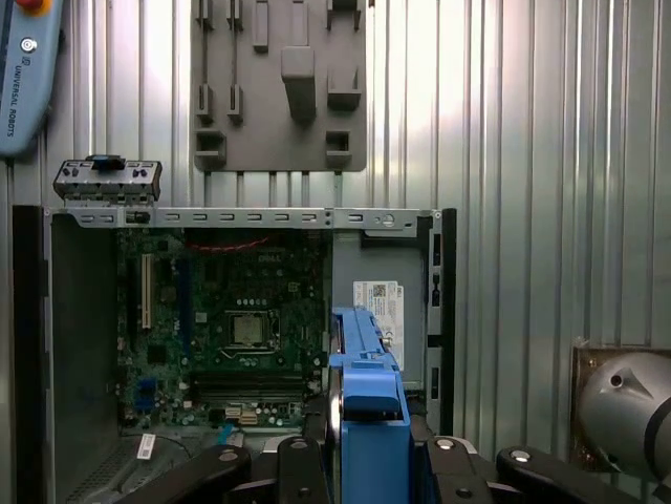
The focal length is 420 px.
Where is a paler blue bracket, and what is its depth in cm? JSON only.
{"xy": [375, 419], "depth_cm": 13.2}
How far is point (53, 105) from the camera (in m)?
0.495
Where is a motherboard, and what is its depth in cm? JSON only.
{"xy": [224, 307], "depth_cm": 48.8}
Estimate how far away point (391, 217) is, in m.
0.339
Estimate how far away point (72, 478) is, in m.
0.388
